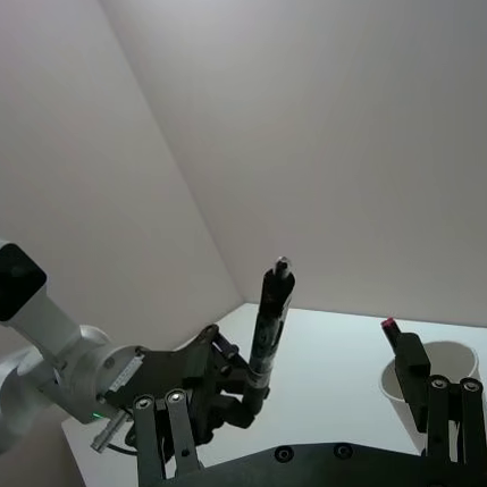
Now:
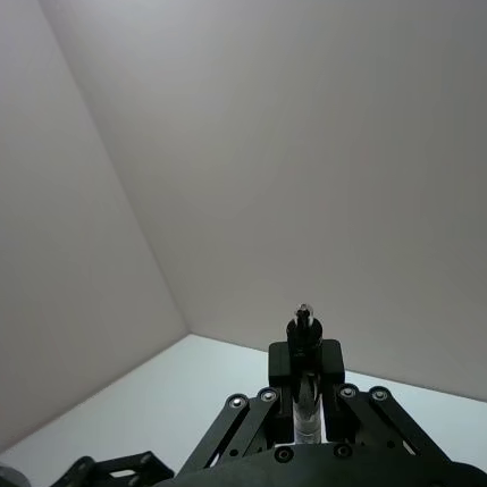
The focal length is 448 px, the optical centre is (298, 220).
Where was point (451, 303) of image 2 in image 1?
[479, 244]
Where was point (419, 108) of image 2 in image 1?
[458, 60]
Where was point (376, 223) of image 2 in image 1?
[412, 170]
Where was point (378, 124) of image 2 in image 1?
[419, 76]
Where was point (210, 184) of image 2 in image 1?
[256, 138]
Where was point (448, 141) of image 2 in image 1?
[484, 91]
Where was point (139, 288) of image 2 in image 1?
[186, 236]
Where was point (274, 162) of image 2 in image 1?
[318, 115]
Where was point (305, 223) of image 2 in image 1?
[346, 172]
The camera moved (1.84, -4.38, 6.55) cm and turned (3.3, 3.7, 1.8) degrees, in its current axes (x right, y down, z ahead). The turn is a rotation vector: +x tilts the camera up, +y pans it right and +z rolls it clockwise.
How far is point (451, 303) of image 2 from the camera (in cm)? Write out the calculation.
Same point in image 1: (479, 244)
Lens distortion: small
With the camera's turn undone = (479, 244) rotated by (-3.3, -3.7, -1.8) degrees = (448, 264)
Shift in y = 264 - 303 = -39 px
Pixels from centre = 264 - 220 = 44 px
Depth = (focal length · move down - pixels from centre · move ahead) / shift = (448 · (-4.38) - 44 · 6.55) / (-39) = (-1962.24 - 288.2) / (-39) = -2250.44 / (-39) = 57.7 cm
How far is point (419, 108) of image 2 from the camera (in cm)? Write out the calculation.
Same point in image 1: (458, 60)
Lens distortion: small
With the camera's turn undone = (458, 60) rotated by (-3.3, -3.7, -1.8) degrees = (419, 87)
Shift in y = 87 - 108 = -21 px
Pixels from centre = 87 - 220 = -133 px
Depth = (focal length · move down - pixels from centre · move ahead) / shift = (448 · (-4.38) - (-133) · 6.55) / (-21) = (-1962.24 - (-871.15)) / (-21) = -1091.09 / (-21) = 52.0 cm
